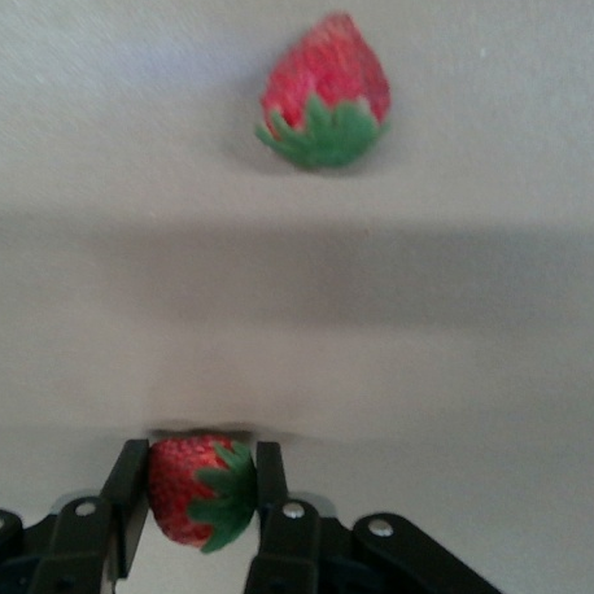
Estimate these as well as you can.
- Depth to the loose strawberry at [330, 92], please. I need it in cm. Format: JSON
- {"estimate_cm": 10.9}
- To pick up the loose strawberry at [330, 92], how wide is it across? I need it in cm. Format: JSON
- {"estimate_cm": 3.1}
